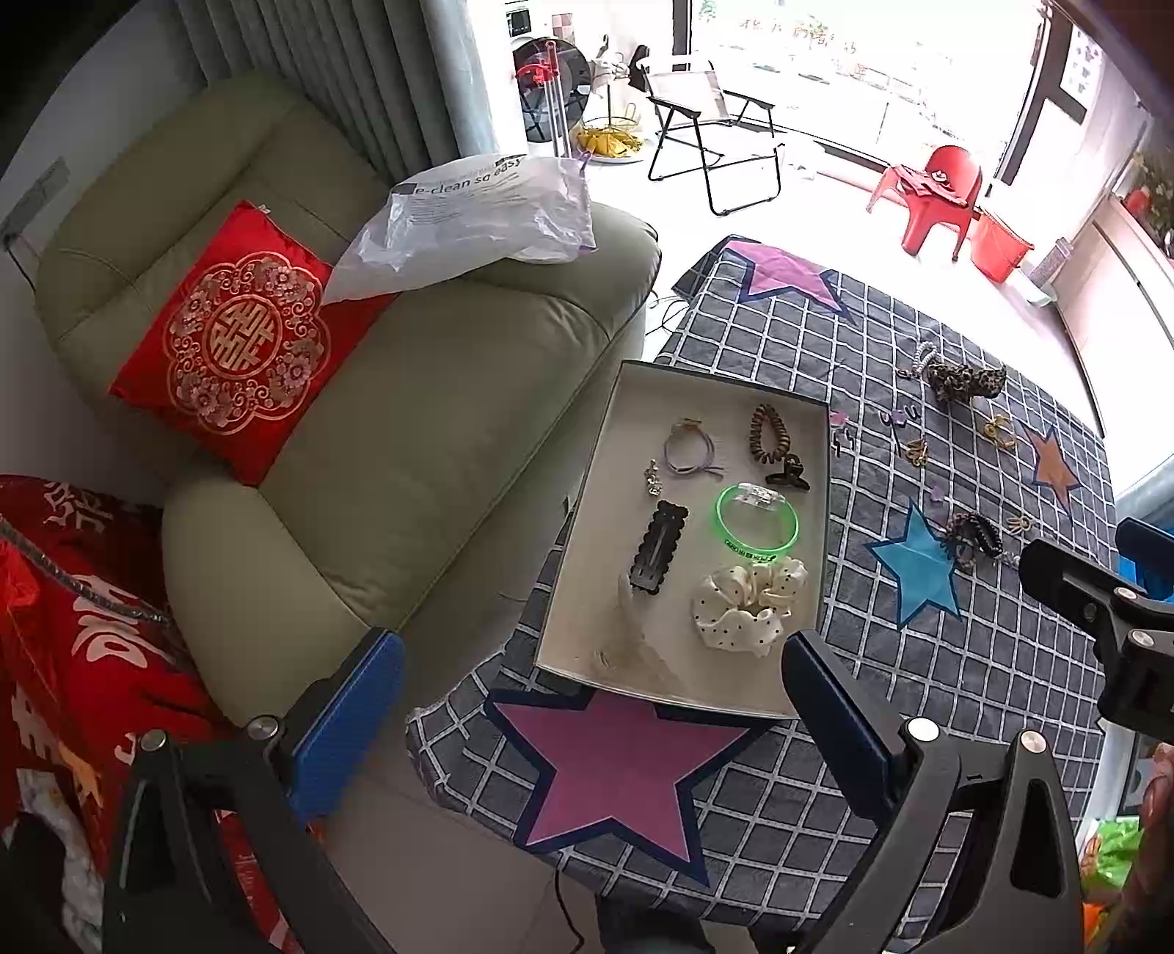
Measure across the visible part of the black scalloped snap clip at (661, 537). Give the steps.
Physical span ≈ 7.8 cm
Endpoints: (640, 588), (675, 505)
Span in pixels = √((675 − 640)² + (588 − 505)²) = 90 px
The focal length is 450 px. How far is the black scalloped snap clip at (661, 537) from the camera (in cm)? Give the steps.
Distance from the camera = focal length × physical span ÷ span in pixels = 450 × 7.8 ÷ 90 = 39.0 cm
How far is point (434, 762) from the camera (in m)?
0.340
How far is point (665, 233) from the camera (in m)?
1.415
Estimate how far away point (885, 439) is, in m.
0.411
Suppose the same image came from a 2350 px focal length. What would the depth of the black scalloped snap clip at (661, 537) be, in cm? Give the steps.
Distance from the camera = focal length × physical span ÷ span in pixels = 2350 × 7.8 ÷ 90 = 203.7 cm
